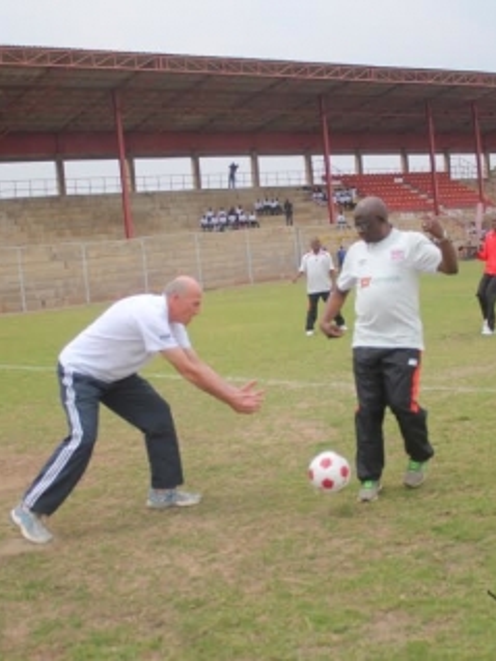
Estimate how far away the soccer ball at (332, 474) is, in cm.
534.8
